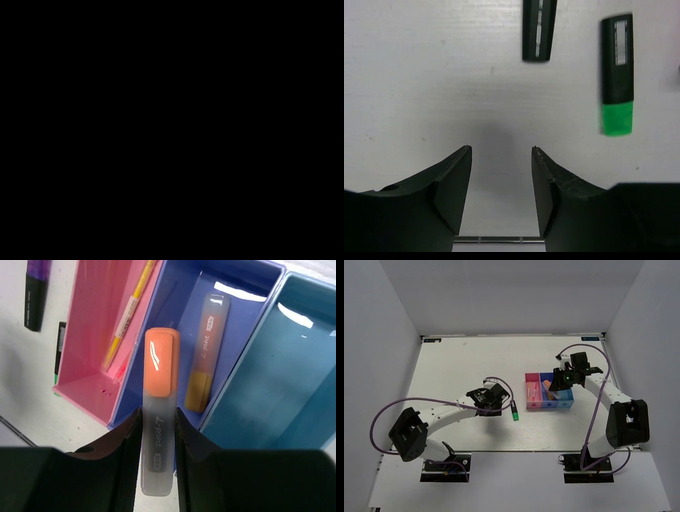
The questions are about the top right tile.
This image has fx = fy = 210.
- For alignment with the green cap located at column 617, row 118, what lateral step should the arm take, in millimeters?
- Right: 106mm
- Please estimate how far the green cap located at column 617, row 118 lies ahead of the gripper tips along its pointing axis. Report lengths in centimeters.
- 4.4cm
